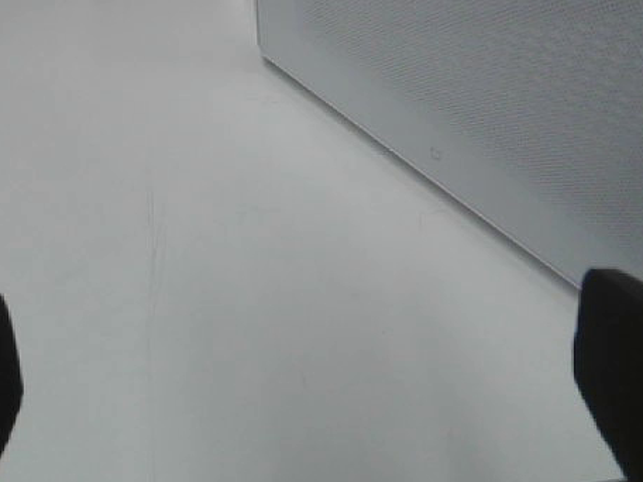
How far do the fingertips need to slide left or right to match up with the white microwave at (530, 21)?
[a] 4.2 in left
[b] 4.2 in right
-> b
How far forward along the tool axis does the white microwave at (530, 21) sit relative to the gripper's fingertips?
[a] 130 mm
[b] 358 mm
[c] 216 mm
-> c
